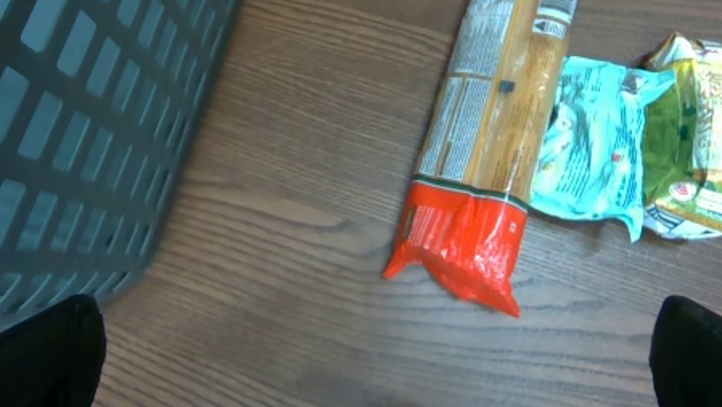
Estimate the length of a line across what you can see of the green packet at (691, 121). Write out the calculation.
Real size ≈ 13.3 cm
Edges: (683, 239), (698, 40)
Size in pixels = √((698 − 683)² + (239 − 40)²) = 200 px
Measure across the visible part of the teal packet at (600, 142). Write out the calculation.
Real size ≈ 11.0 cm
Edges: (583, 219), (618, 64)
Size in pixels = √((618 − 583)² + (219 − 64)²) = 159 px
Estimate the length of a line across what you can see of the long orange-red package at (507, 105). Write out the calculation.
Real size ≈ 7.5 cm
Edges: (441, 91), (549, 114)
Size in pixels = √((549 − 441)² + (114 − 91)²) = 110 px
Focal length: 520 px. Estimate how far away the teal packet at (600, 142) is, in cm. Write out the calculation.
Depth = focal length × real size / size in pixels = 520 × 11.0 / 159 = 36.0 cm
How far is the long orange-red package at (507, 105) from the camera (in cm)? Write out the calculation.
Depth = focal length × real size / size in pixels = 520 × 7.5 / 110 = 35.5 cm
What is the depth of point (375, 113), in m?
0.39
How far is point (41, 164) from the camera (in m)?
0.21
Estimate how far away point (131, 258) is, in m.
0.32
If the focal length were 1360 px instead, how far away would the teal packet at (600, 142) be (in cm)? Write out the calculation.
Depth = focal length × real size / size in pixels = 1360 × 11.0 / 159 = 94.1 cm
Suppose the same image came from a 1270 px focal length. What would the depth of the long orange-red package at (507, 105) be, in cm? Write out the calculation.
Depth = focal length × real size / size in pixels = 1270 × 7.5 / 110 = 86.6 cm
